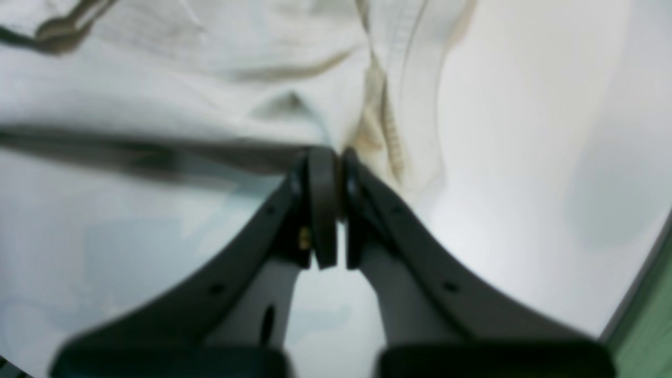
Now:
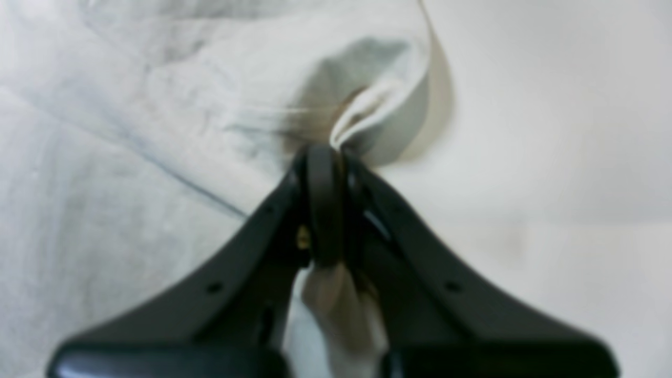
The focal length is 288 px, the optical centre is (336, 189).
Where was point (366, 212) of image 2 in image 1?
on the gripper
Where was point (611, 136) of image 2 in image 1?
out of view
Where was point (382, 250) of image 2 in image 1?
on the gripper
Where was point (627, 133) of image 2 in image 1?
out of view
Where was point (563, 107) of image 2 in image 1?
out of view
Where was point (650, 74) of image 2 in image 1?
out of view
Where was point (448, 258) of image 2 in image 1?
on the gripper
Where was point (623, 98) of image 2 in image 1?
out of view
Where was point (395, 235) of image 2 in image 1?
on the gripper
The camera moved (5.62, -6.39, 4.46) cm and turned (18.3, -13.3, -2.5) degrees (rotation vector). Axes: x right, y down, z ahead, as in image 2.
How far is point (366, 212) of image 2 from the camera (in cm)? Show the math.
In image 1: it moves with the camera, so can't triangulate
Depth by eye ≈ 8.9 cm
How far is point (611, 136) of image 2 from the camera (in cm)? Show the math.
In image 1: out of view, so can't triangulate
Depth by eye ≈ 11.3 cm
